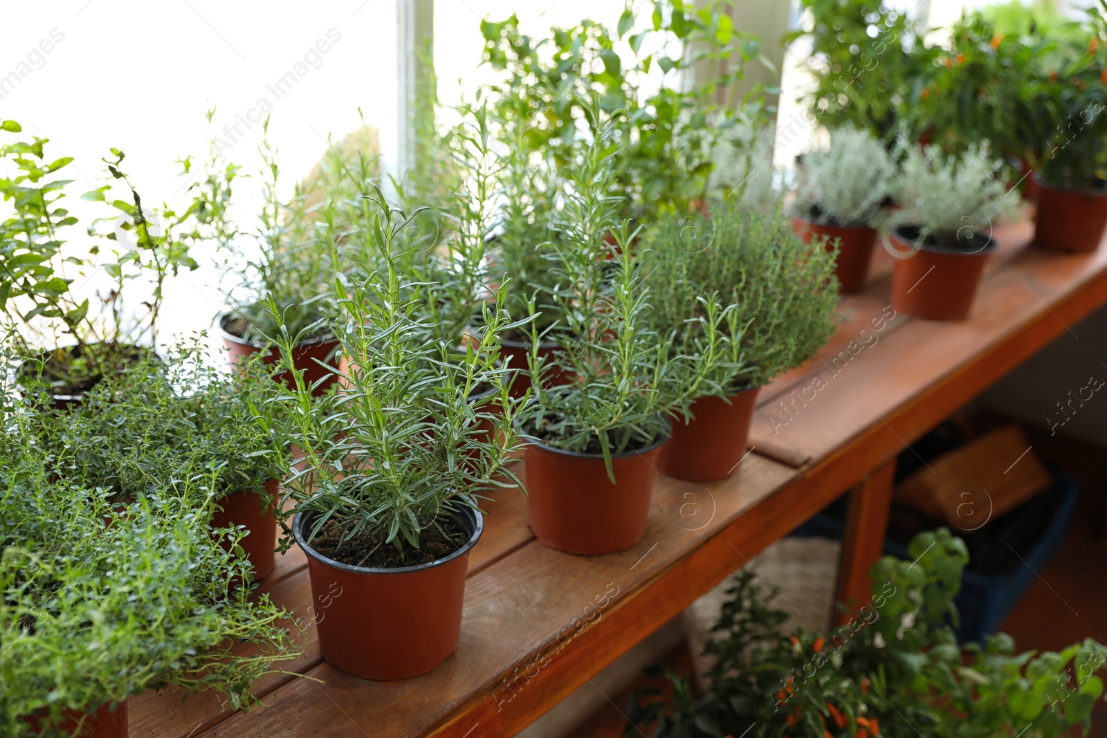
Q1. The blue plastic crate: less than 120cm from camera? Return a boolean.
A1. false

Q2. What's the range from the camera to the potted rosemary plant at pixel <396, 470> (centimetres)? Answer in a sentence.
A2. The potted rosemary plant at pixel <396, 470> sits about 96.1cm away.

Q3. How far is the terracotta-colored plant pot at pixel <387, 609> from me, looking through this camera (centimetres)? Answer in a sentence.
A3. It's about 98.0cm away.

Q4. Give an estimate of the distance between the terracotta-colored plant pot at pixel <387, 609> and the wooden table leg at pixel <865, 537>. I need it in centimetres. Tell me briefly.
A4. Roughly 82.7cm.

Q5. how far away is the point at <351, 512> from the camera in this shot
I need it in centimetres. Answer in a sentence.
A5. The point at <351, 512> sits about 99.7cm away.

